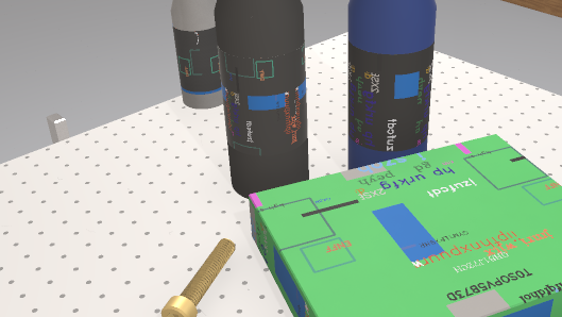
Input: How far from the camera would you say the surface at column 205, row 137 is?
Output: The z-distance from the camera to the surface at column 205, row 137 is 59.9 cm.
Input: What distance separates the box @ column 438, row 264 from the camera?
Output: The range from the camera to the box @ column 438, row 264 is 39.1 cm.
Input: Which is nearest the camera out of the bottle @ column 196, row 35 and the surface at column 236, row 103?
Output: In the comparison between the bottle @ column 196, row 35 and the surface at column 236, row 103, the closer to the camera is the surface at column 236, row 103.
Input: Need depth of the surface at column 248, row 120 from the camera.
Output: As far as I can tell, the surface at column 248, row 120 is 48.0 cm from the camera.
